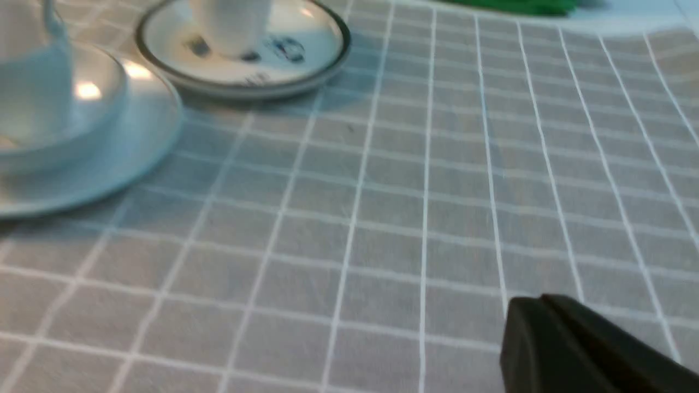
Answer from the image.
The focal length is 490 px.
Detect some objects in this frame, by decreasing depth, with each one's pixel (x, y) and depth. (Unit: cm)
- white plate with dark rim: [306, 43], 47.0 cm
- white plate with dark rim: [149, 125], 35.2 cm
- white bowl: [100, 82], 34.7 cm
- white cup: [36, 73], 28.3 cm

